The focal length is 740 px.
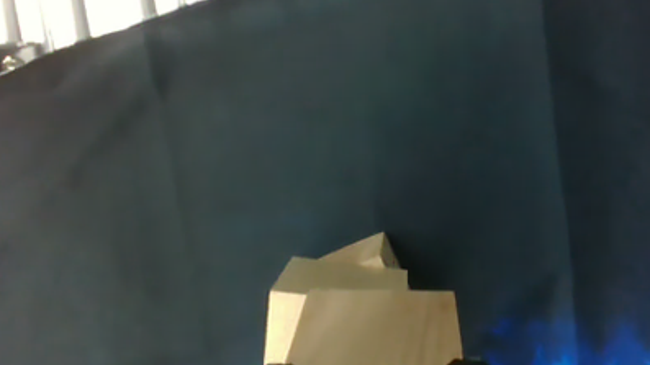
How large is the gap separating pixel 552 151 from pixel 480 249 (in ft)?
0.23

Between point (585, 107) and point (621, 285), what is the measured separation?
10.5cm

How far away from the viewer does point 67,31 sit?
431 mm

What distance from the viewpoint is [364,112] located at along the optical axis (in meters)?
0.42

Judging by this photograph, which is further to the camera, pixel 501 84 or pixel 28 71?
pixel 28 71

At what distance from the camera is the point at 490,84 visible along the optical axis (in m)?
0.41

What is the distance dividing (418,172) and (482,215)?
4.4 centimetres

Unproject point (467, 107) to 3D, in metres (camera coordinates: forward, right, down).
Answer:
(0.411, 0.080, -0.043)

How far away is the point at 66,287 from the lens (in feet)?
1.49

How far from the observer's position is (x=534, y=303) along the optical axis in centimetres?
42.3

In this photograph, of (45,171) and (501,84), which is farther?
(45,171)

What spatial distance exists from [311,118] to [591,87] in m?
0.16

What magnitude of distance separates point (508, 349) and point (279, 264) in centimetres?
14.3

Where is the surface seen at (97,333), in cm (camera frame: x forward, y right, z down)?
(45.5, -13.4, 8.9)

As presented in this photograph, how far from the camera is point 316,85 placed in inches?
16.51

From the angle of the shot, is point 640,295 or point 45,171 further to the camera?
point 45,171

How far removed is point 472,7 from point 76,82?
22.8cm

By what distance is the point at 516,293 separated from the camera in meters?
0.42

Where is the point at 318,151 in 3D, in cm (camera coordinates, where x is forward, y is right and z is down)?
(42.5, -0.4, -1.8)

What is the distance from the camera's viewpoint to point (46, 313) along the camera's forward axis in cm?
45.7

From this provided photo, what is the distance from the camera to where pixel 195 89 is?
427 millimetres
